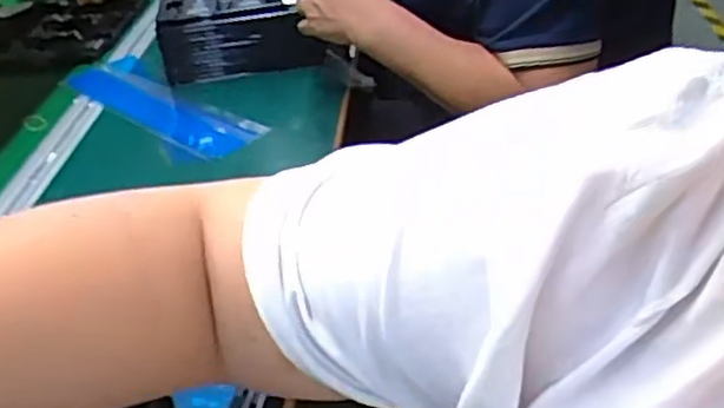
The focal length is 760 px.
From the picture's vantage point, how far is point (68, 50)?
109.4 centimetres

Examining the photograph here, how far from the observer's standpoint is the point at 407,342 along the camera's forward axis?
253mm

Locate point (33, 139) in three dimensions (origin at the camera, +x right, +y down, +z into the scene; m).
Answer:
(-0.381, -0.075, 0.877)

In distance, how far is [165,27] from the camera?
908mm

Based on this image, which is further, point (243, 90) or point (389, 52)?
point (243, 90)

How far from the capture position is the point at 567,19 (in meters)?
0.699

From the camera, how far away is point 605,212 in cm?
19.9

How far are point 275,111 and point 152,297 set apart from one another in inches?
24.25

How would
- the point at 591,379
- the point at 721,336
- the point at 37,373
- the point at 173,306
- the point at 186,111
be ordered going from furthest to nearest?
1. the point at 186,111
2. the point at 173,306
3. the point at 37,373
4. the point at 591,379
5. the point at 721,336

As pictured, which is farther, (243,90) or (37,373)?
(243,90)

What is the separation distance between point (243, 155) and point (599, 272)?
616 millimetres

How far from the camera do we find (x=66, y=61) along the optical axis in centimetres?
109.6

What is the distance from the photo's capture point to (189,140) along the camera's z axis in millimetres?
826

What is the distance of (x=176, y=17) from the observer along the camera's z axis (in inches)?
36.28

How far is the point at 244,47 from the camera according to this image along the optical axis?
0.928 metres

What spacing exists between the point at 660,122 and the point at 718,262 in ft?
0.130

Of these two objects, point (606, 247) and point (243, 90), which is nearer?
point (606, 247)

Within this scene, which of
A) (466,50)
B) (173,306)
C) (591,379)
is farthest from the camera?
(466,50)

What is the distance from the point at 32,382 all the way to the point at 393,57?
1.968 feet

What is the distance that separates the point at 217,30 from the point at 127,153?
0.198 m

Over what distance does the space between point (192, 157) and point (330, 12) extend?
0.213 meters

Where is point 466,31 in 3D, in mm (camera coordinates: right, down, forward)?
(107, -177, 774)

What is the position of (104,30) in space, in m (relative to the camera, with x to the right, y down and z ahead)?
(-0.385, -0.260, 1.128)
